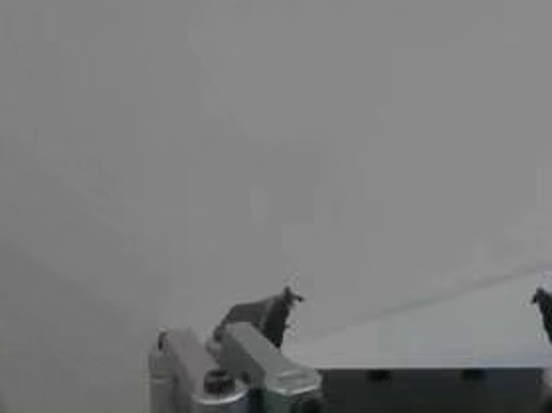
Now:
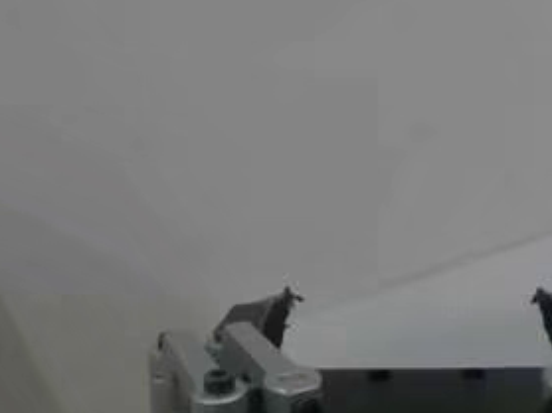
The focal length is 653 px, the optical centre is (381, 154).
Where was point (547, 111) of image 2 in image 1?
[528, 150]
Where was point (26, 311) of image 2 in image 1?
out of view
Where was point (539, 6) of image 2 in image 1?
[524, 45]
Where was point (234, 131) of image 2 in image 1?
[211, 157]
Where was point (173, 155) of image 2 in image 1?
[147, 178]
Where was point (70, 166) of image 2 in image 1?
[40, 186]
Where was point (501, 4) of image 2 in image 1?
[486, 41]
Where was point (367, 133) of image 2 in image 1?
[345, 165]
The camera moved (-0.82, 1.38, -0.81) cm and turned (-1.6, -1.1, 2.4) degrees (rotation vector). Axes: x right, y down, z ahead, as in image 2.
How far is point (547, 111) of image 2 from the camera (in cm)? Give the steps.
Same point in image 1: (528, 150)
Lens distortion: small
Without the rotation = (528, 150) rotated by (1.6, 1.1, -2.4) degrees = (541, 125)
Disparity in y = 125 - 111 = 14 px
Pixels from centre = 125 - 154 = -29 px
Depth = (focal length * move down - pixels from centre * move ahead) / disparity = (653 * 1.38 - (-29) * (-0.81)) / 14 = (901.14 - 23.49) / 14 = 877.65 / 14 = 62.7 cm
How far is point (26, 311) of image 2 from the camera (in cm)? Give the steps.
Same point in image 1: out of view, so can't triangulate
Depth ~ 64.5 cm
